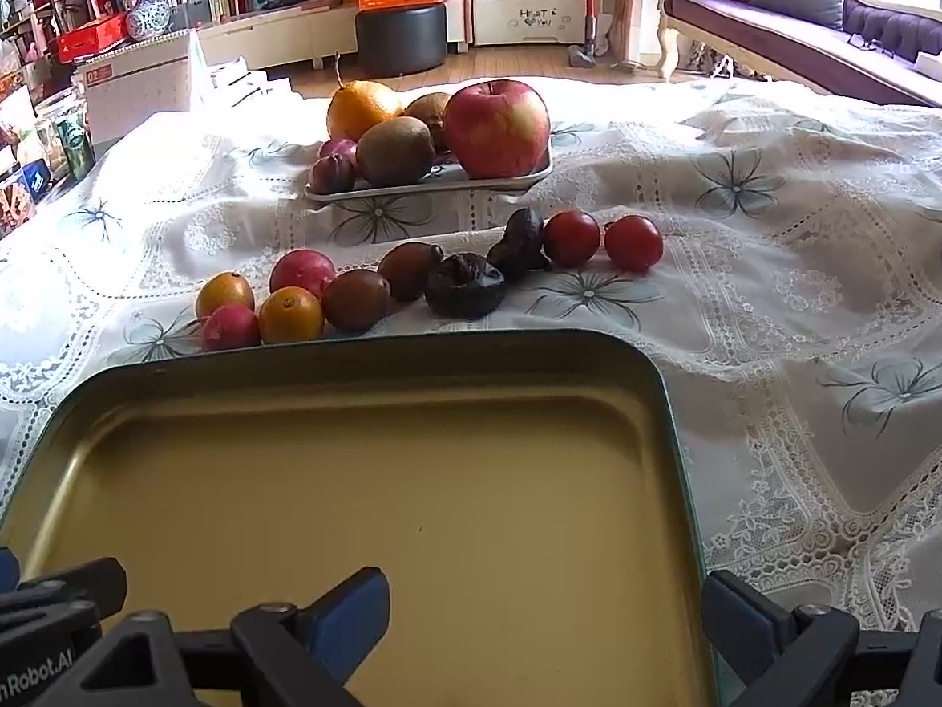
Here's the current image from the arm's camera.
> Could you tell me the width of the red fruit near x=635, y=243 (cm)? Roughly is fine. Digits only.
3
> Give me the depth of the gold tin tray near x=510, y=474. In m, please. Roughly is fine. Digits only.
0.25
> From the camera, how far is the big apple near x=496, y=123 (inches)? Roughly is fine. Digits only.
14
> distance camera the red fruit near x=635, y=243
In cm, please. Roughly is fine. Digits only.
33
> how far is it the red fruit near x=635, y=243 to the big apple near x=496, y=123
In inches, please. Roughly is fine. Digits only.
5
